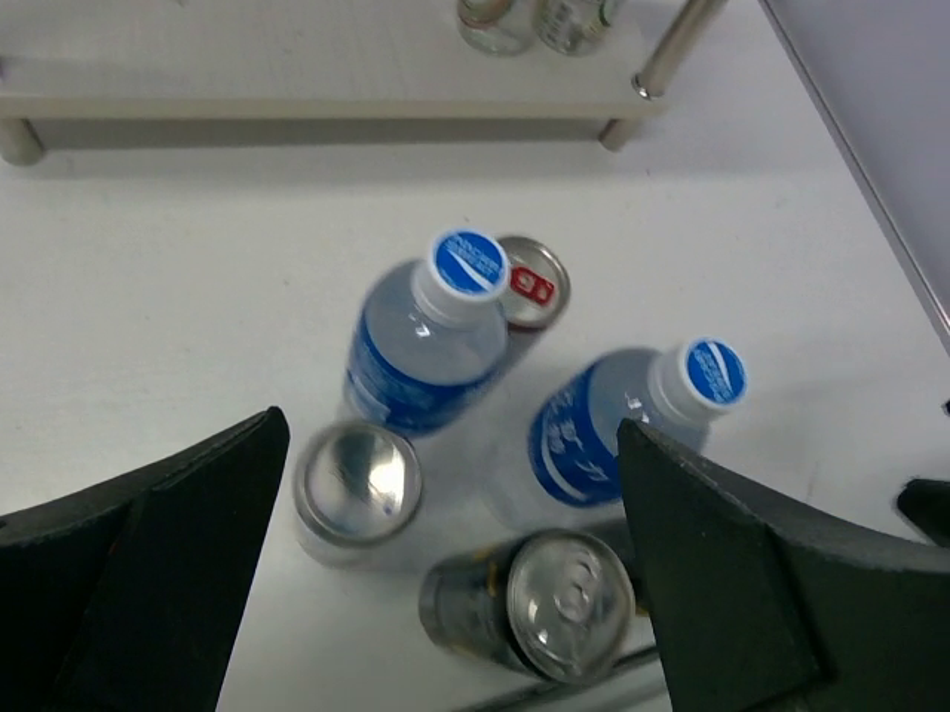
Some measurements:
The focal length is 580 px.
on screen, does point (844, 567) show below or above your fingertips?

below

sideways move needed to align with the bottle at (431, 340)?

left by 1.0 cm

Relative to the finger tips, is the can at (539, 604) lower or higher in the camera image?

lower

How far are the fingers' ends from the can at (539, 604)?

10.7 cm

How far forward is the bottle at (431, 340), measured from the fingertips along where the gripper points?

6.3 cm

